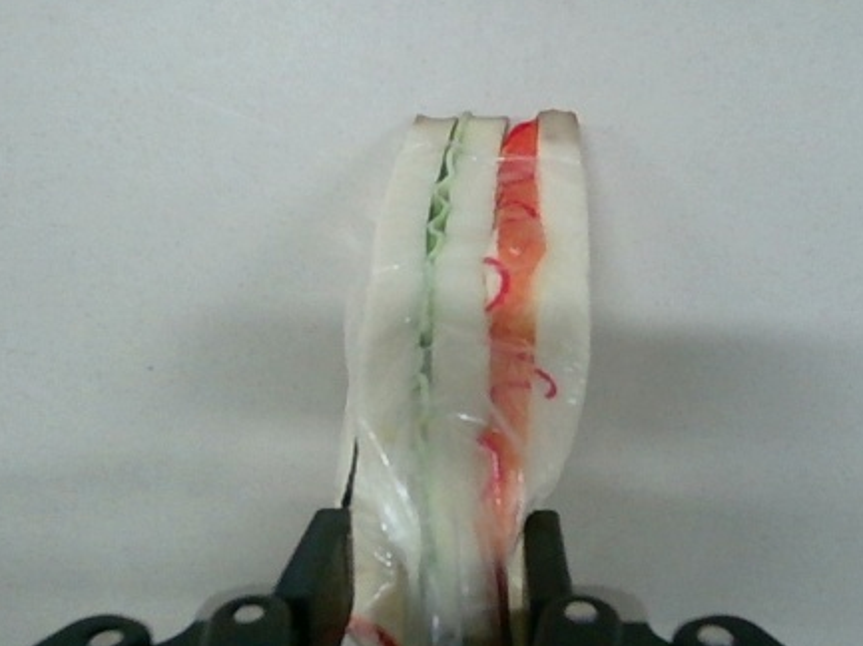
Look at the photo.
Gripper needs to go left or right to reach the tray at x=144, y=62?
For the tray at x=144, y=62, it's left.
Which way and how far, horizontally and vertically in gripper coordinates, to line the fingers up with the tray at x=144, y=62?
Go 83 mm to the left and 108 mm up.
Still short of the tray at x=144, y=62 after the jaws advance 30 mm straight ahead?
Yes
